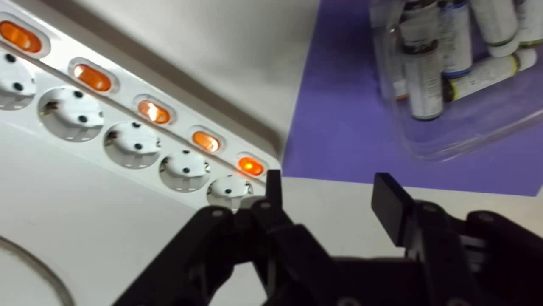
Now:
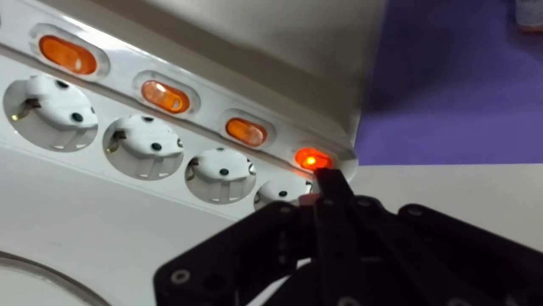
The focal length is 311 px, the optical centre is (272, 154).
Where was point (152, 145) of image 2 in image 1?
[136, 145]
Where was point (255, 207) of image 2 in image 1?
[207, 198]
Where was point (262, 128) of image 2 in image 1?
[218, 140]
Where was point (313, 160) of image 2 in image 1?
[250, 166]
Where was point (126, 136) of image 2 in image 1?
[117, 136]
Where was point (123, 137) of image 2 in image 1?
[114, 136]
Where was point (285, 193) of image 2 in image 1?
[230, 190]
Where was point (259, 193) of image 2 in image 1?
[211, 187]
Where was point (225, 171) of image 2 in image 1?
[187, 170]
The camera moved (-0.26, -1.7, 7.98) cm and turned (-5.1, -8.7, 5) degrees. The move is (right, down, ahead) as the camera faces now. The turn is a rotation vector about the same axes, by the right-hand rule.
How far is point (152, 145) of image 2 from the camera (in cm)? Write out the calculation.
Match in image 1: (136, 145)
Lens distortion: small
Without the rotation = (136, 145) rotated by (5.1, 8.7, -5) degrees = (187, 128)
Disparity in x = 187 − 152 = 35 px
Pixels from centre = 187 − 272 = -85 px
Depth = (focal length × move right − pixels from centre × move ahead) ÷ disparity = (311 × (-0.26) − (-85) × 7.98) ÷ 35 = (-80.86 − (-678.3)) ÷ 35 = 597.44 ÷ 35 = 17.1 cm
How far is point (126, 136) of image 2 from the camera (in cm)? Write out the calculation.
Match in image 1: (117, 136)
Lens distortion: small
Without the rotation = (117, 136) rotated by (5.1, 8.7, -5) degrees = (169, 121)
Disparity in x = 169 − 126 = 43 px
Pixels from centre = 169 − 272 = -103 px
Depth = (focal length × move right − pixels from centre × move ahead) ÷ disparity = (311 × (-0.26) − (-103) × 7.98) ÷ 43 = (-80.86 − (-821.94)) ÷ 43 = 741.08 ÷ 43 = 17.2 cm
